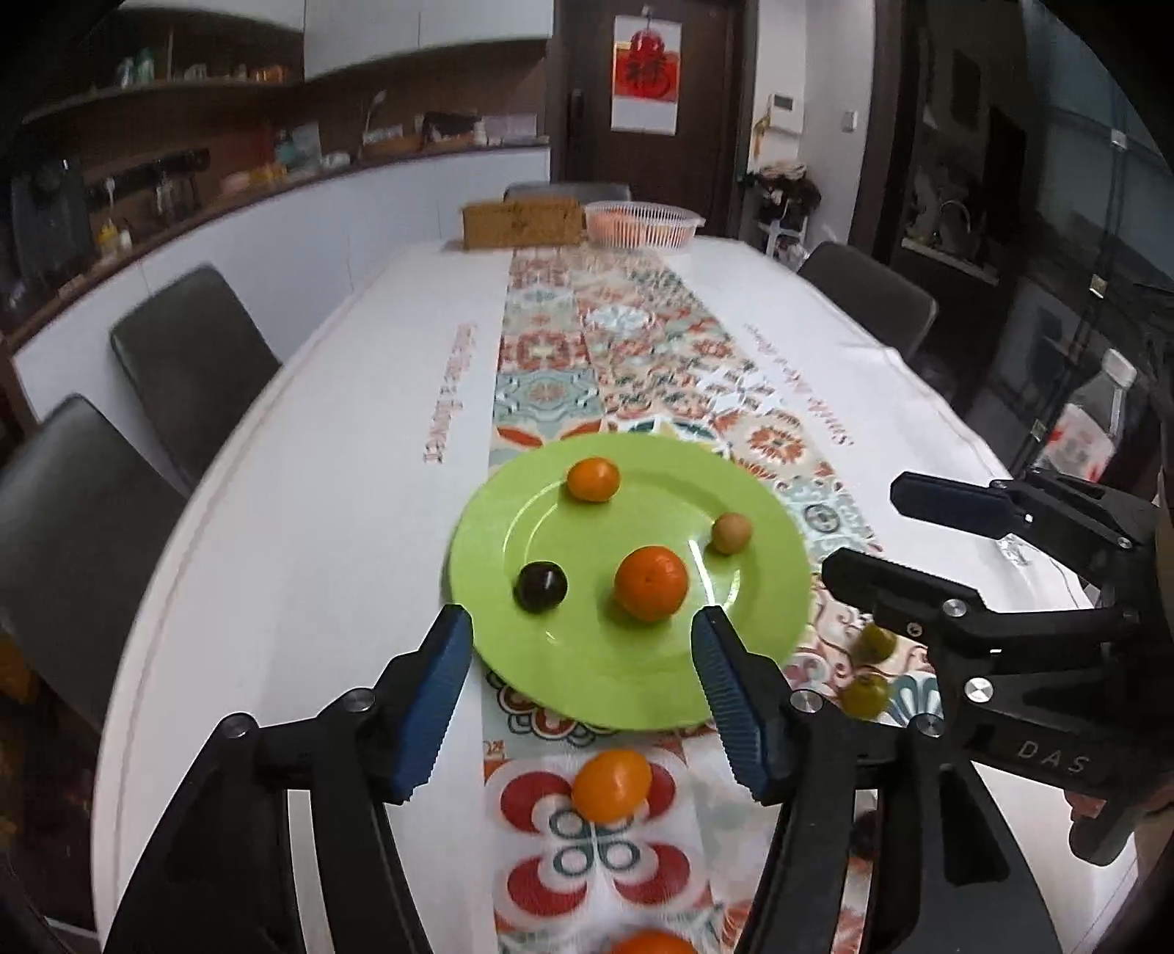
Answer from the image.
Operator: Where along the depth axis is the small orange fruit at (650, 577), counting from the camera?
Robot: approx. 236 mm
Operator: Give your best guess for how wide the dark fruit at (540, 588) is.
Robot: approx. 29 mm
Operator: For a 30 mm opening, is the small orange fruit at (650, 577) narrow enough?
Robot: no
